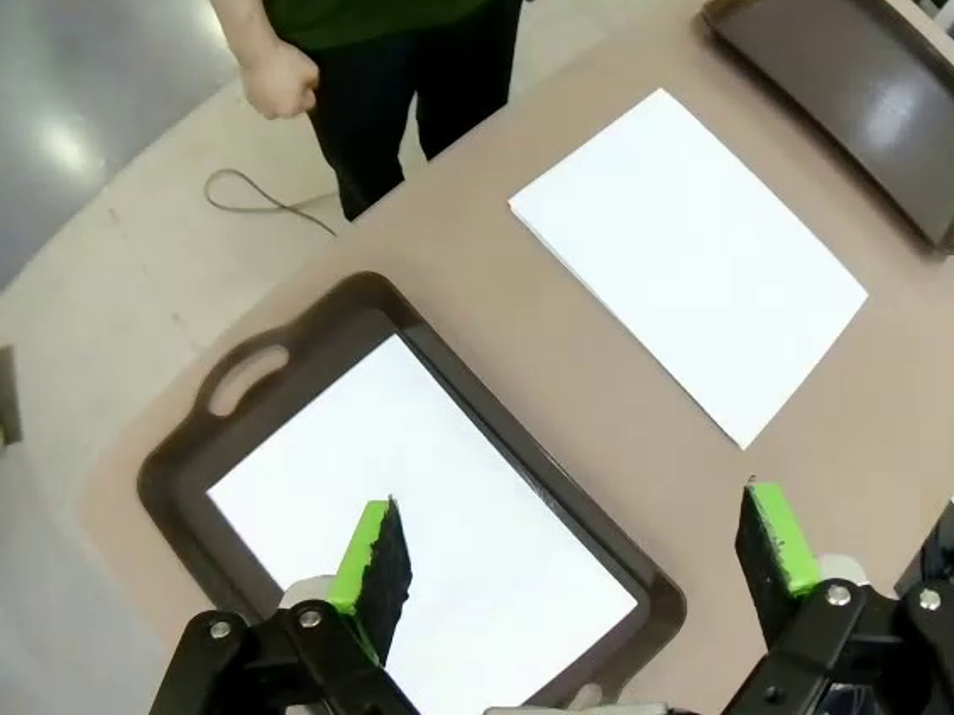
[request] What's the end-to-end length of the paper located at (660, 220)? Reply in plain English.
[reply] I make the paper located at (660, 220) about 0.299 m.
[request] Compute the norm of the vector from the paper located at (660, 220) to the tray located at (848, 60). Reply in plain English.
[reply] They're about 0.353 m apart.
